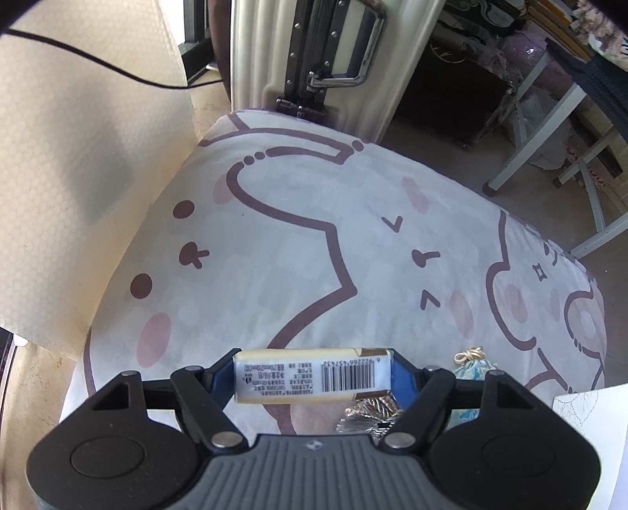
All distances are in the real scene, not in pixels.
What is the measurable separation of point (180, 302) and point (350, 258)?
0.524 ft

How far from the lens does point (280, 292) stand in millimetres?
251

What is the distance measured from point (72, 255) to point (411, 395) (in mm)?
277

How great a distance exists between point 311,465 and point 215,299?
0.206 meters

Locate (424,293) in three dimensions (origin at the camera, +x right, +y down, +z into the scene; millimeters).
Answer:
(110, 7, 272)

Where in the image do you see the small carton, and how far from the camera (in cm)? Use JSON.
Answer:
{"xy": [313, 376], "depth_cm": 12.6}

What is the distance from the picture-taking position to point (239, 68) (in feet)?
0.980

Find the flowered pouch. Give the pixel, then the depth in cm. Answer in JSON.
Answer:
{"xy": [473, 367], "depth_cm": 21.7}

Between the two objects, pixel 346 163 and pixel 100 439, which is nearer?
pixel 100 439

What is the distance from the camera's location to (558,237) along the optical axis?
637mm

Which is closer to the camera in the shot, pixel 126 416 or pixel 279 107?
pixel 126 416

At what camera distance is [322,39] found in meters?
0.240

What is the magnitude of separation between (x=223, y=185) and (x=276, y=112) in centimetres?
15.2

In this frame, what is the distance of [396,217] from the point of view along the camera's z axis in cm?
29.7

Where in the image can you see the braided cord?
(367,412)

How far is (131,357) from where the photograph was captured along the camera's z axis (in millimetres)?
211

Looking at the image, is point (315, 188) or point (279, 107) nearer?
point (315, 188)

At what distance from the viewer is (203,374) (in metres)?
0.105

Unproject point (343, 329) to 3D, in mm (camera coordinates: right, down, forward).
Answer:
(26, 37, 247)

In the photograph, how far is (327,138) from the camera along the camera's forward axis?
0.318 metres
